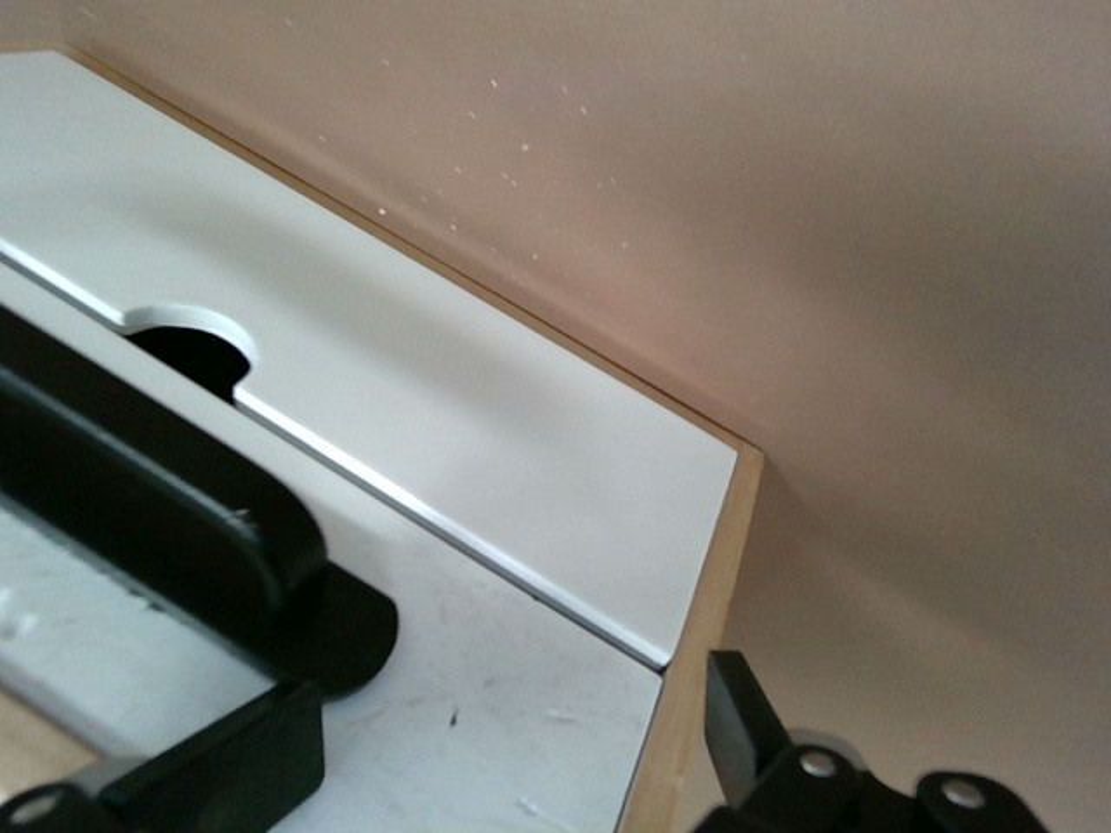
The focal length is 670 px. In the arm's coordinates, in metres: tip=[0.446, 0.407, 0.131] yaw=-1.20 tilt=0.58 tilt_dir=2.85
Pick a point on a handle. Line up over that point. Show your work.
Handle: at (165, 523)
Going straight down, the gripper lands at: (515, 663)
Gap right in the image ≈ -0.063 m
Gap up in the image ≈ 0.048 m
Image right, in the arm's axes = (cos(yaw), sin(yaw)) = (cos(-1.20), sin(-1.20)) = (0.362, -0.932)
Image up, in the arm's axes = (-sin(yaw), cos(yaw)) = (0.932, 0.362)
Move = gap right × image right + gap up × image up = -0.063 × (0.362, -0.932) + 0.048 × (0.932, 0.362) = (0.022, 0.076) m
Target = tip + move = (0.446, 0.407) + (0.022, 0.076) = (0.468, 0.483) m
Length of the move = √(0.022² + 0.076²) = 0.079 m
Already lined up (within 0.02 m)? 0.079 ≥ 0.02, so no
